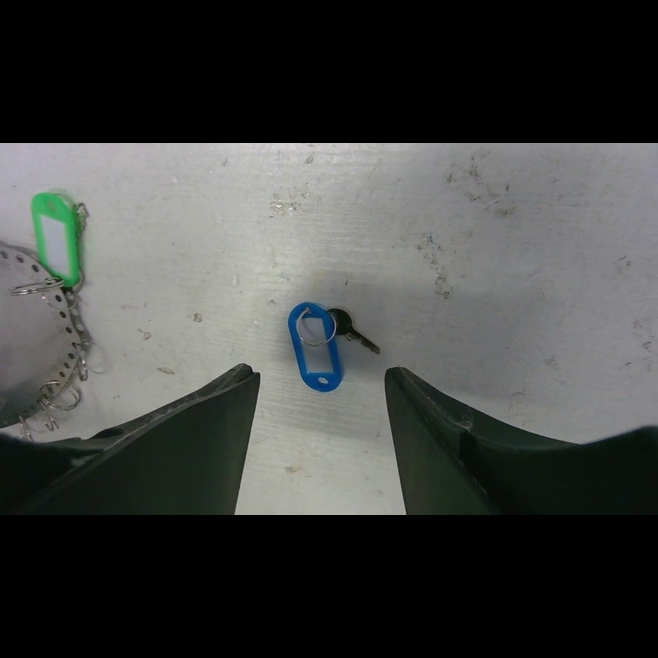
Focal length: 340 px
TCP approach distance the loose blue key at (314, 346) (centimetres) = 2
